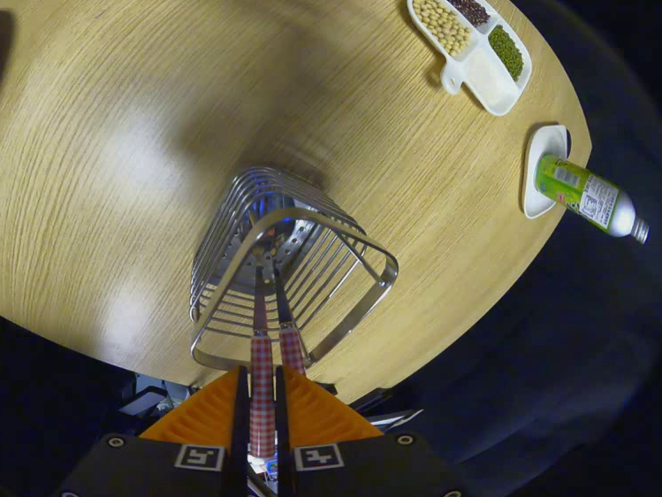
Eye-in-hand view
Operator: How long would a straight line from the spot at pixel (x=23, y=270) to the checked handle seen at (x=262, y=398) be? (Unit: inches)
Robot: 9.7
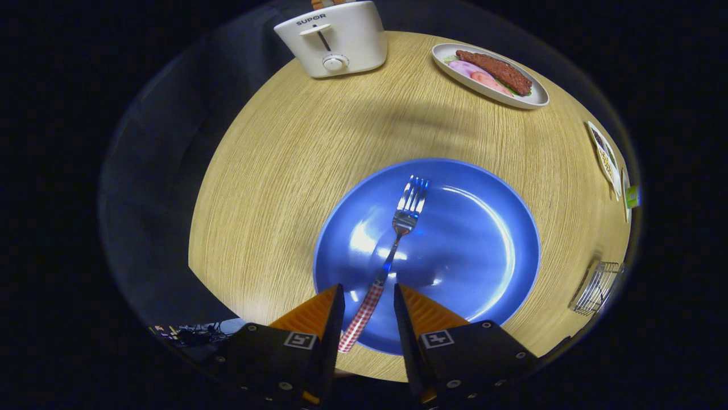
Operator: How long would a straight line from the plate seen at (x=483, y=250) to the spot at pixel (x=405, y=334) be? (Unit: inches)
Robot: 4.4
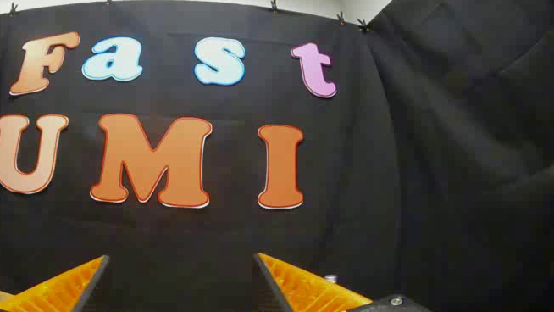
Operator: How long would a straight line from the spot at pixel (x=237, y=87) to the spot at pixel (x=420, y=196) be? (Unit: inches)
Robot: 33.1
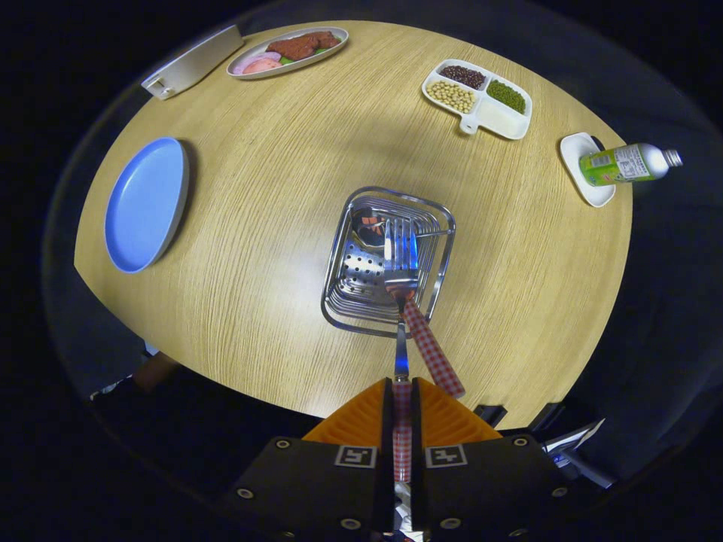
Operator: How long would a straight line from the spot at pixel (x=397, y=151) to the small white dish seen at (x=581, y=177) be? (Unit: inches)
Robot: 10.5
